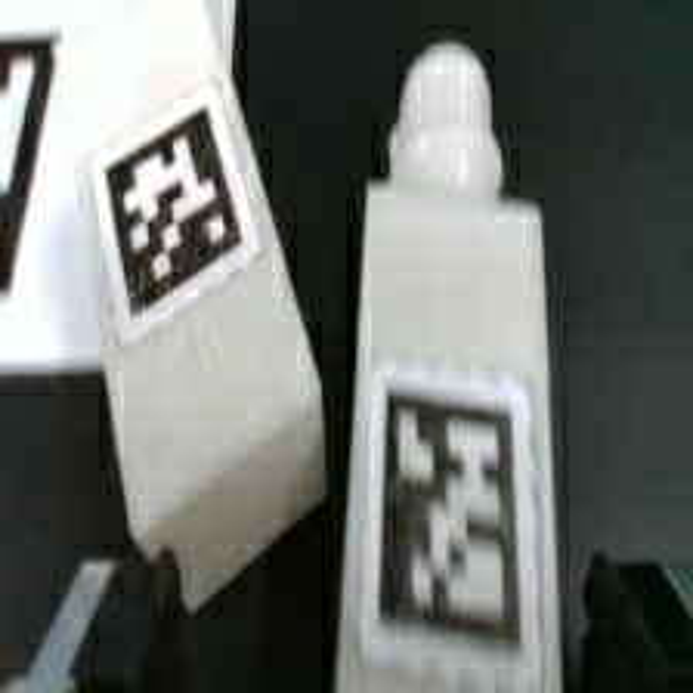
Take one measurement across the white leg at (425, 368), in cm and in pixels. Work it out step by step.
True size ≈ 2.9 cm
Edges: (357, 368), (546, 368)
Apparent size = 546 − 357 = 189 px
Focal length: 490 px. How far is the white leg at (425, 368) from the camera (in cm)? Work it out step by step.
Distance = focal length × true size ÷ apparent size = 490 × 2.9 ÷ 189 = 7.5 cm
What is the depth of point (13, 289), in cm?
11.6
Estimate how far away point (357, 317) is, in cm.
11.4
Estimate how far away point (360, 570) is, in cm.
6.8
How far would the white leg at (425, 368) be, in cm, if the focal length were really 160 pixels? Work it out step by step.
Distance = focal length × true size ÷ apparent size = 160 × 2.9 ÷ 189 = 2.5 cm
